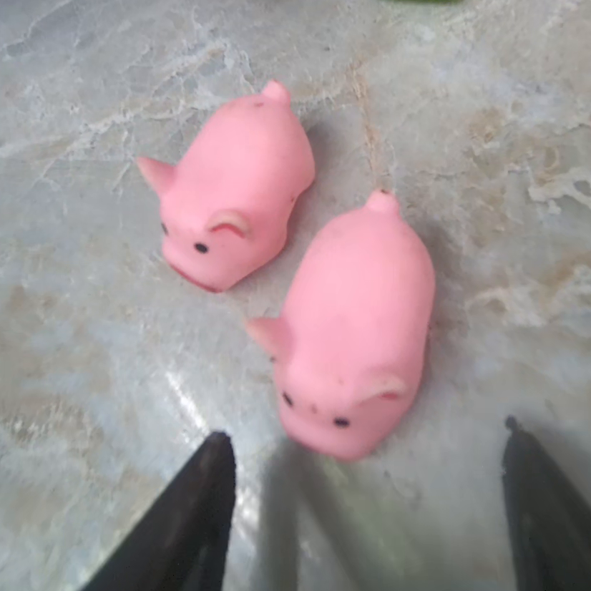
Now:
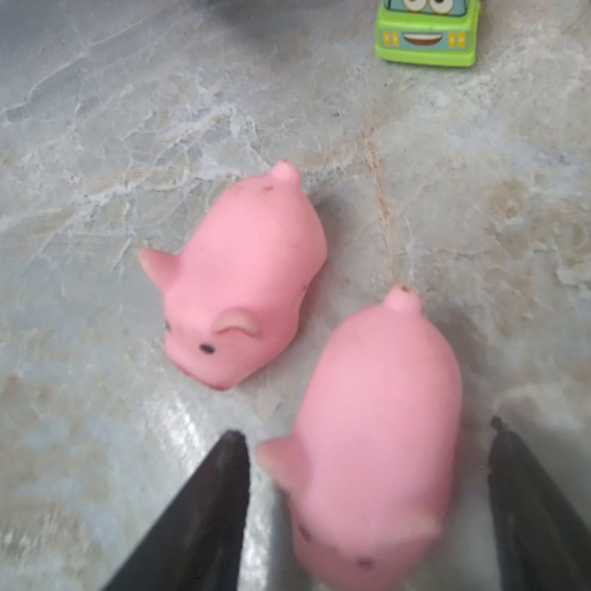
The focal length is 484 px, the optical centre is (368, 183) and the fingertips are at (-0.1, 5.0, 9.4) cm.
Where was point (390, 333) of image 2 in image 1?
[369, 229]
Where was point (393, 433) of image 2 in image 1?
[368, 312]
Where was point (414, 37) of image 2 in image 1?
out of view
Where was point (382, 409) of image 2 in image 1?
[359, 292]
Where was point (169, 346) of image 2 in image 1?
[166, 250]
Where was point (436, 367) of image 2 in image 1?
[410, 257]
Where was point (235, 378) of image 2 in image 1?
[227, 280]
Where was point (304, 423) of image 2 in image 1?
[289, 306]
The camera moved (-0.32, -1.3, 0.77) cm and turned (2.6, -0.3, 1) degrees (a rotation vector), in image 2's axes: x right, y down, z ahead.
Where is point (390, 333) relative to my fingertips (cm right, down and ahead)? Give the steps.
Match in image 1: (369, 229)
Lens distortion: small, but non-square pixels can throw off triangulation
Depth by eye ≈ 9.1 cm
Right of the camera ≈ 0.4 cm
Down from the camera ≈ 2.6 cm
Offset = (right, down, depth) - fingertips = (0.4, 2.6, 9.1) - (-0.1, 5.0, 9.4) = (0.5, -2.4, -0.3) cm
Would closing now pinch that exact spot? no
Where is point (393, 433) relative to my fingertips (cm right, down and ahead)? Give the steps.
Match in image 1: (368, 312)
Lens distortion: small
Without the rotation = (368, 312) rotated by (-2.6, 0.3, -1) degrees = (373, 336)
Shift in y = 336 - 433 = -97 px
Pixels from centre = 336 - 183 = 153 px
Depth = (focal length × move down - pixels from centre × move ahead) / shift = (484 × (-1.3) - 153 × 0.77) / (-97) = (-629.2 - 117.81) / (-97) = -747.01 / (-97) = 7.7 cm
Right of the camera ≈ 0.4 cm
Down from the camera ≈ 3.7 cm
Offset = (right, down, depth) - fingertips = (0.4, 3.7, 7.7) - (-0.1, 5.0, 9.4) = (0.5, -1.3, -1.7) cm
Would closing now pinch that exact spot? no
